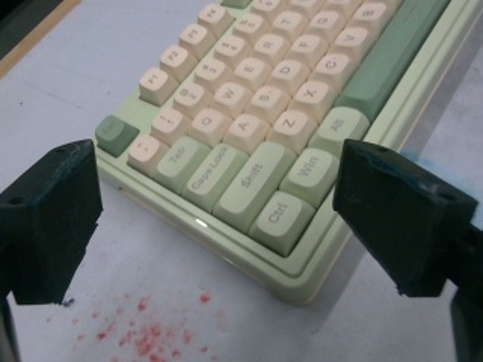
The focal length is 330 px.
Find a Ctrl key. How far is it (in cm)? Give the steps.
Position in the image: (286, 214)
Edges: (266, 247), (296, 197)
Apparent span = √((296 − 266)² + (247 − 197)²) = 58 px
Physical span ≈ 2.2 cm
Distance from the camera = focal length × physical span / apparent span = 330 × 2.2 / 58 = 12.5 cm
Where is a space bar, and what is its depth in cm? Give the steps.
Position in the image: (366, 94)
Edges: (375, 42), (408, 63)
Apparent span = √((408 − 375)² + (63 − 42)²) = 39 px
Physical span ≈ 1.8 cm
Distance from the camera = focal length × physical span / apparent span = 330 × 1.8 / 39 = 15.2 cm
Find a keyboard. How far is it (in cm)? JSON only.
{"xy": [286, 77], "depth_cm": 15.9}
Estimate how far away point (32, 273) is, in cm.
7.4
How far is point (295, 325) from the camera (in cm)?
13.0
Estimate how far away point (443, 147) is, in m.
0.145
